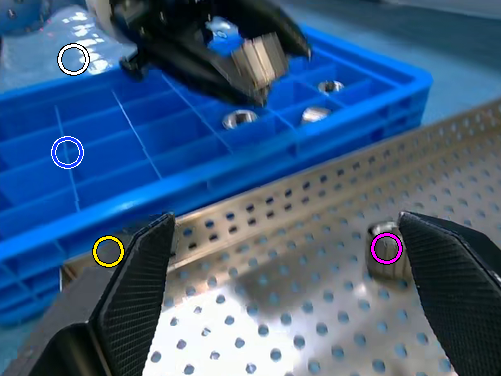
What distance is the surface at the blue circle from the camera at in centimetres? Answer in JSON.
{"result_cm": 26.1}
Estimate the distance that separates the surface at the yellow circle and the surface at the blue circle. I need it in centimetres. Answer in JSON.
{"result_cm": 22.5}
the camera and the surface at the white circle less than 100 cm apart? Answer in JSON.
{"result": true}
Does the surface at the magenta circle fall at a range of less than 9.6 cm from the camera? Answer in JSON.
{"result": false}
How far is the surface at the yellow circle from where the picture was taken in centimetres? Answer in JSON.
{"result_cm": 7.3}
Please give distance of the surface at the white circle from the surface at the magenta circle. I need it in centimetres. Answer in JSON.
{"result_cm": 59.0}
